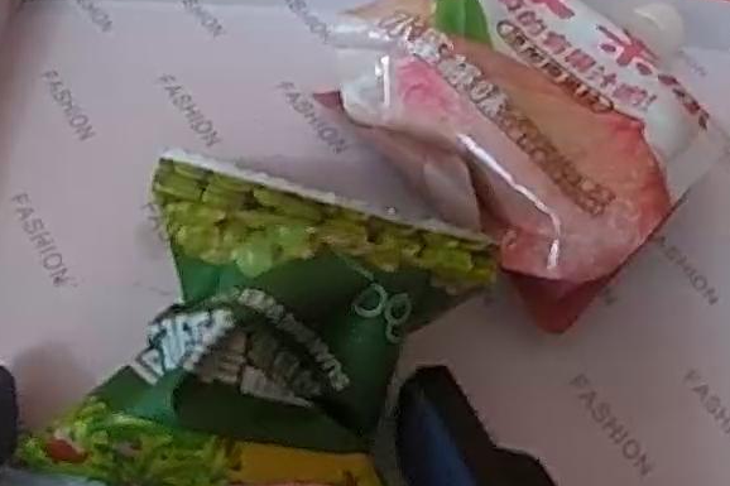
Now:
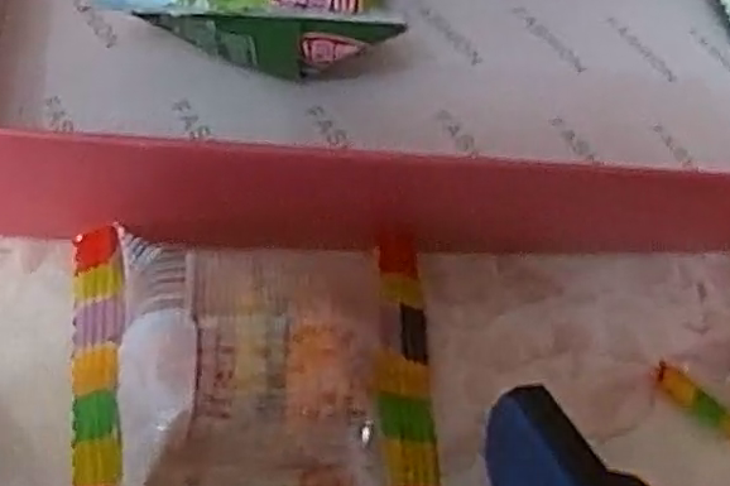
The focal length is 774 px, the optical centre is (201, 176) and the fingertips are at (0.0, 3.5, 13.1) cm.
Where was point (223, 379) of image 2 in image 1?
out of view
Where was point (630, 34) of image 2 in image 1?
[711, 395]
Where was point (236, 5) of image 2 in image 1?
out of view
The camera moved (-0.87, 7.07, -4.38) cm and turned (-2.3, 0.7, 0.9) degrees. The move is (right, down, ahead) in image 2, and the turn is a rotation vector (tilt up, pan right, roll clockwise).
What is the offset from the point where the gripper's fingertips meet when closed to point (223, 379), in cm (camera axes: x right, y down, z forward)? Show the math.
In image 1: out of view, so can't triangulate
Depth by eye ~ 10.1 cm
Right of the camera = (x - centre x) * depth / focal length = (223 - 201) * 10.1 / 774 = 0.3 cm
Down from the camera = (y - centre y) * depth / focal length = (379 - 176) * 10.1 / 774 = 2.6 cm
From the fingertips = (right, down, depth) - fingertips = (0.3, 2.6, 10.1) - (0.0, 3.5, 13.1) = (0.3, -0.9, -3.0) cm
Between the fingers? maybe
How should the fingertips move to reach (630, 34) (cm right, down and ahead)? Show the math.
In image 1: (711, 395)
Lens distortion: too large to triangulate
Depth by eye ~ 16.8 cm
Right of the camera ~ 10.6 cm
Down from the camera ~ -3.5 cm
From the fingertips = (right, down, depth) - fingertips = (10.6, -3.5, 16.8) - (0.0, 3.5, 13.1) = (10.6, -7.0, 3.7) cm
Between the fingers? no
